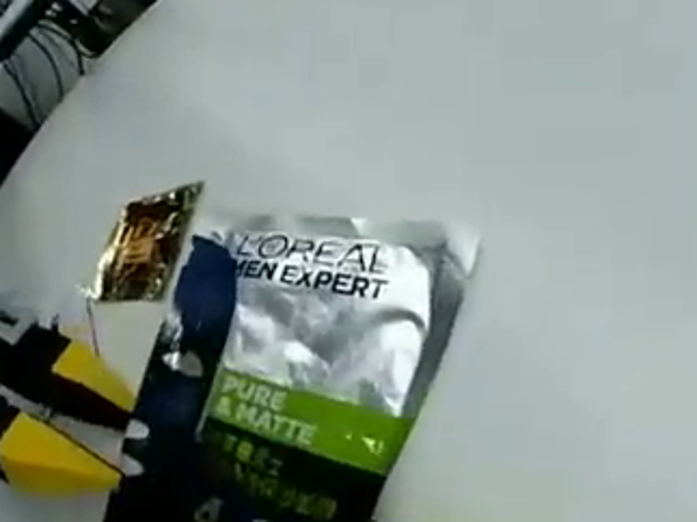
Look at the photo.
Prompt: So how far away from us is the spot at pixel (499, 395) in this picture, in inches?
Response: approx. 5 in

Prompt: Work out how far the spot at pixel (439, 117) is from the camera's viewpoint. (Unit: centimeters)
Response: approx. 17 cm

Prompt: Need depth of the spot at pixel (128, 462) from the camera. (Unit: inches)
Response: approx. 6 in

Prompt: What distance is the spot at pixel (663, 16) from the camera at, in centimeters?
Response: approx. 15 cm

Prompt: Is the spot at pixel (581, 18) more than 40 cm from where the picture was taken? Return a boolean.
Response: false

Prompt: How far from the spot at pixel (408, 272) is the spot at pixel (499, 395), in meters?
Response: approx. 0.05 m

